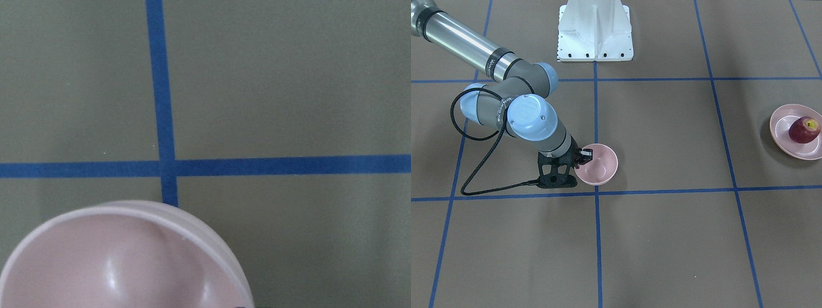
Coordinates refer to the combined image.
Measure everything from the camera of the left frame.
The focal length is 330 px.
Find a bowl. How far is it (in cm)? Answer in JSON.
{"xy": [117, 270], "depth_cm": 19.5}
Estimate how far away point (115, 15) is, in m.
0.191
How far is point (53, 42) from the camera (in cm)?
19.9
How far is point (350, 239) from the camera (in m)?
0.186
